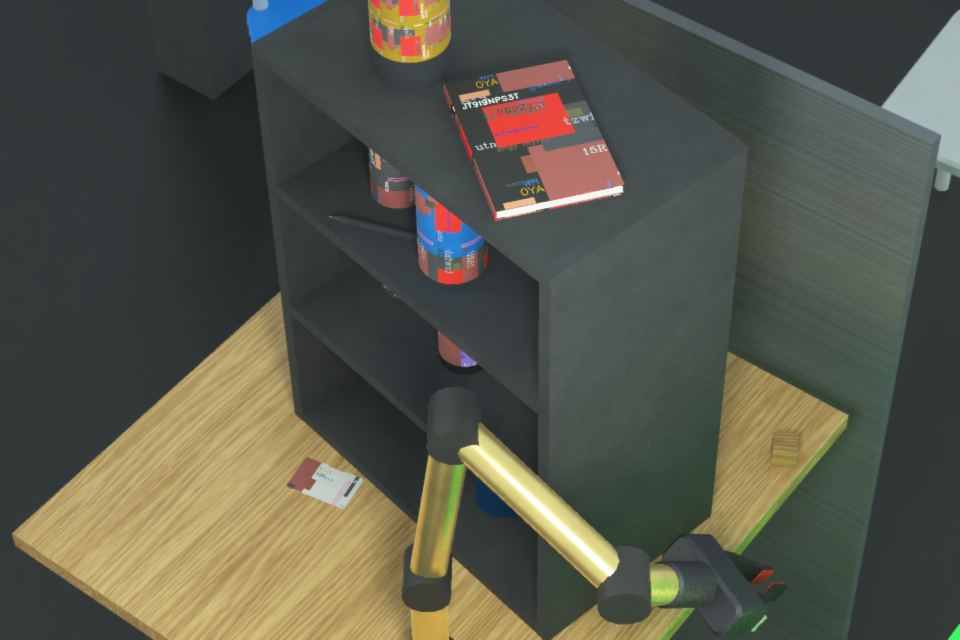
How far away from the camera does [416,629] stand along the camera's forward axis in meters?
2.61

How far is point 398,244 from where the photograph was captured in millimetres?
2580

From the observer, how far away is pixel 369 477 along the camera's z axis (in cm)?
289.5

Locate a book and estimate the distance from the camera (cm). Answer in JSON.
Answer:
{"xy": [532, 140], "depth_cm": 237.1}

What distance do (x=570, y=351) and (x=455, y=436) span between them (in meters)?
0.15

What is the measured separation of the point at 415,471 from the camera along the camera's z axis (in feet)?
9.48

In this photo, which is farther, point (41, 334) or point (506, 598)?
point (41, 334)

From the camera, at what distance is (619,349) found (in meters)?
2.43

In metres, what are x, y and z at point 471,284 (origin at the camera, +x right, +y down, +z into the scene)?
(-0.010, -0.040, 2.536)

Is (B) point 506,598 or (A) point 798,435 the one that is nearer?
(B) point 506,598

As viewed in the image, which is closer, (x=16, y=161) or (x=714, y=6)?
(x=16, y=161)

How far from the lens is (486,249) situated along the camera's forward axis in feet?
8.30

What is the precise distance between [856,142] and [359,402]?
73.3 centimetres

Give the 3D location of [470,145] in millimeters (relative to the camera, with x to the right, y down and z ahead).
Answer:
(-10, -184, 2367)

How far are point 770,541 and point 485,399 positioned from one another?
2.920 feet

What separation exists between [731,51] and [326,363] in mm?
660

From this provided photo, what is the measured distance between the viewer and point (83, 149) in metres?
4.65

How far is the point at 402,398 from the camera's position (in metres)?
2.70
